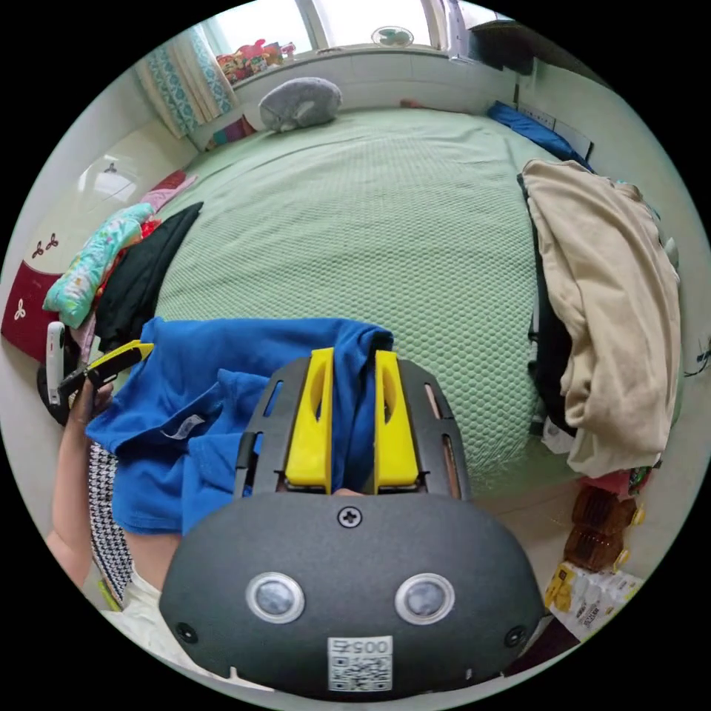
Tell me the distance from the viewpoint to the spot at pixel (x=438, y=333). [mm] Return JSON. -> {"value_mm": 170}
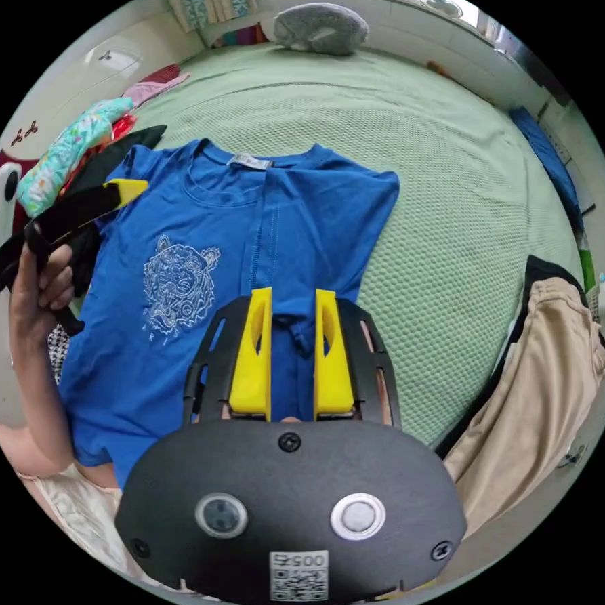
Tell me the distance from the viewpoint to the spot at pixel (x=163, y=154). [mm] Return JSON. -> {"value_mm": 207}
